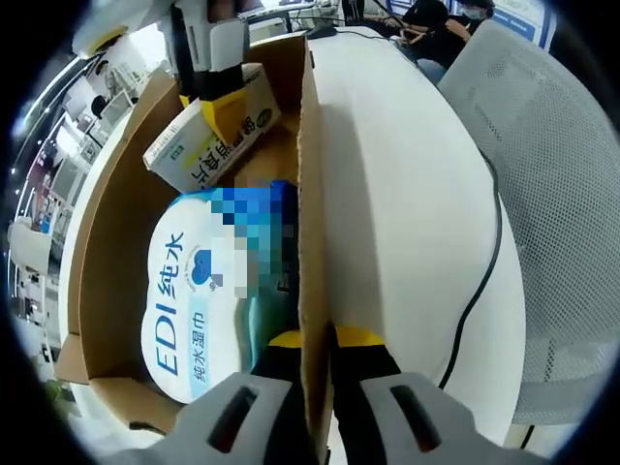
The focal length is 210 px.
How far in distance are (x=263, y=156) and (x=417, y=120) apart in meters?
0.162

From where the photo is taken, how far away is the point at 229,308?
0.234 ft

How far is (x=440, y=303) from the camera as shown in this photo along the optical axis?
11.5 centimetres

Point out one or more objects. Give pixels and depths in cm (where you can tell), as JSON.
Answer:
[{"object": "grey mesh chair", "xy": [562, 194]}, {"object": "small white-and-yellow carton", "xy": [208, 140], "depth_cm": 11.9}, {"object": "white table", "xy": [407, 194], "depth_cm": 14.7}, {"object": "open brown cardboard box", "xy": [312, 194]}, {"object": "black cable", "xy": [484, 281]}]

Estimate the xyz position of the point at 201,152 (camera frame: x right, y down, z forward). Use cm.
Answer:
(-8.6, -6.0, 11.9)

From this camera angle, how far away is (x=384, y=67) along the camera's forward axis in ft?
0.760

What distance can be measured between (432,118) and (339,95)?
0.370ft

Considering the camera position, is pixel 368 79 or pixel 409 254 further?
pixel 368 79

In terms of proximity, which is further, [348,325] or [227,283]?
[348,325]

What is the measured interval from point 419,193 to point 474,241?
59 mm

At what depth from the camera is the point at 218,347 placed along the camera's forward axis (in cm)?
6.6

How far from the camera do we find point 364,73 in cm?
22.5

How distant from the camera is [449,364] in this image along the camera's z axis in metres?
0.096

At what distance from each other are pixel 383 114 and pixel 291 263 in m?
0.183

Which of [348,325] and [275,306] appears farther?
[348,325]

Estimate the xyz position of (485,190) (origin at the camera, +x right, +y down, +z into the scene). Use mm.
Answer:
(150, -42, 139)

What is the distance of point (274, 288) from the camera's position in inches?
3.45

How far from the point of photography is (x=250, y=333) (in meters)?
0.073
